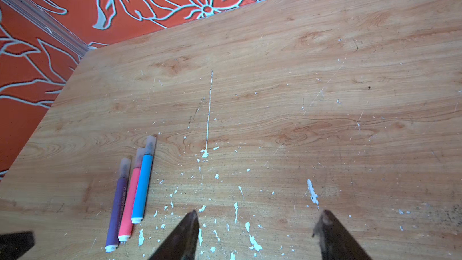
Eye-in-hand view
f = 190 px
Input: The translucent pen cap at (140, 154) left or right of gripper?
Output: left
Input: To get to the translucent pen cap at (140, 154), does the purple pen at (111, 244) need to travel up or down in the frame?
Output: up
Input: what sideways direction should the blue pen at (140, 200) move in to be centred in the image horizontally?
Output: right
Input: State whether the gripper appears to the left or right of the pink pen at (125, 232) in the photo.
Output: right
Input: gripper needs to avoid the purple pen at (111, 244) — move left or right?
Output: right
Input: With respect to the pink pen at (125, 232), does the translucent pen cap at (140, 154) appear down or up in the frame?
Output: up
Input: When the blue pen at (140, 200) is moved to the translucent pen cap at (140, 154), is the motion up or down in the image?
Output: up
